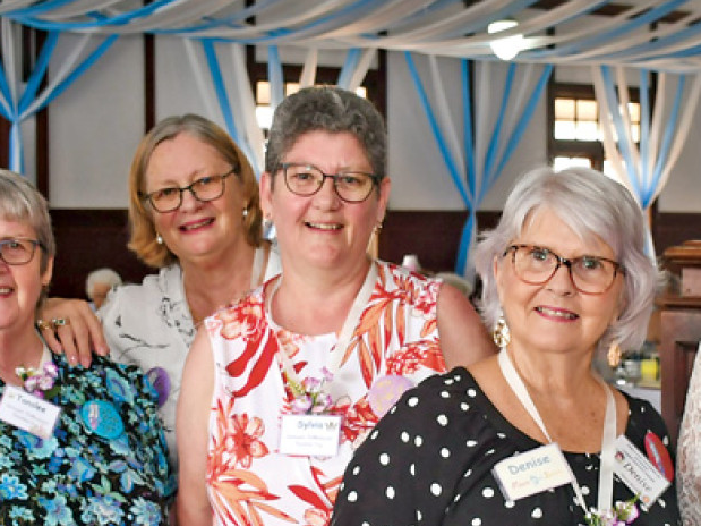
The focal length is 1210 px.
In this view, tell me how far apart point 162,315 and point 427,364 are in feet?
3.15

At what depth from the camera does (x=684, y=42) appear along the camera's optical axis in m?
12.7

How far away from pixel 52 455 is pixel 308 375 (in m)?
0.53

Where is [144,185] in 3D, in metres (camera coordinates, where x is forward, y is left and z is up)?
(3.04, 0.52, 0.19)

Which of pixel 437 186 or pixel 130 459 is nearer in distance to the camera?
pixel 130 459

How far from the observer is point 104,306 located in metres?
3.14

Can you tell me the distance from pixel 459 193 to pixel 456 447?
39.0ft

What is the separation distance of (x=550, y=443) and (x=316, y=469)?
1.76 feet

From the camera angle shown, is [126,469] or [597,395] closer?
[597,395]

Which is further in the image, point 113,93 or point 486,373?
point 113,93

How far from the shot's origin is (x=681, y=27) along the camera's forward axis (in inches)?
495

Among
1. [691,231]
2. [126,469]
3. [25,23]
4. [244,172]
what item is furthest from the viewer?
[691,231]

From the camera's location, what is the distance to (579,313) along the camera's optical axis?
6.38ft

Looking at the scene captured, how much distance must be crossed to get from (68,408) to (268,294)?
47 centimetres

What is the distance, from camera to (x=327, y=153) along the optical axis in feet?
7.54

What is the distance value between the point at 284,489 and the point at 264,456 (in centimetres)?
8

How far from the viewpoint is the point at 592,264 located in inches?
77.1

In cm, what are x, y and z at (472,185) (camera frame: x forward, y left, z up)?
(1339, -135, 86)

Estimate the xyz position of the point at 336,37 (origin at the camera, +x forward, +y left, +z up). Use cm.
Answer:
(1148, 13, 212)

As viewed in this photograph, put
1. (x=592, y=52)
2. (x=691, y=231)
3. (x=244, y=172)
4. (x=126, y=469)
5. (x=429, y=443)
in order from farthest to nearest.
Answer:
(x=691, y=231) > (x=592, y=52) > (x=244, y=172) > (x=126, y=469) > (x=429, y=443)

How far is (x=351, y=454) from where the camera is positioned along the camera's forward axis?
2.22 m

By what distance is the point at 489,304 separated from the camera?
2127 mm

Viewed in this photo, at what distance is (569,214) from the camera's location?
194 centimetres
